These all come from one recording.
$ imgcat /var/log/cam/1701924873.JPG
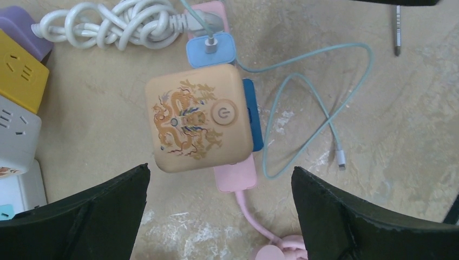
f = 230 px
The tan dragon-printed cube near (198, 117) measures 55 mm across.
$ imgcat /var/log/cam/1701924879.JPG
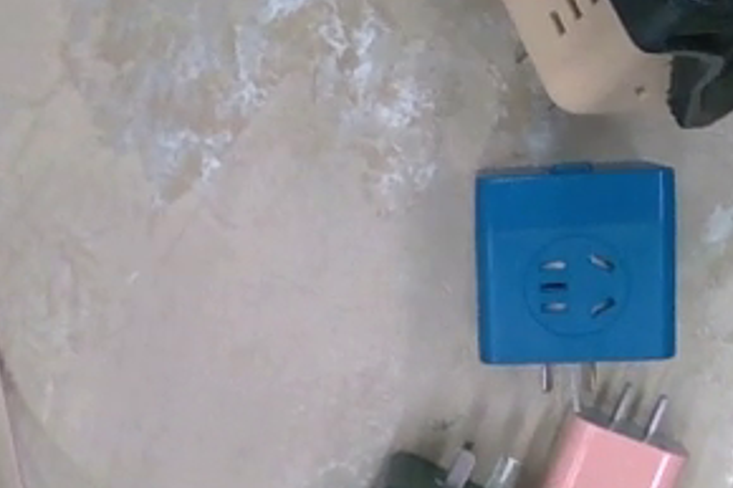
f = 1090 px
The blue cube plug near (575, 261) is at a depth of 330 mm.
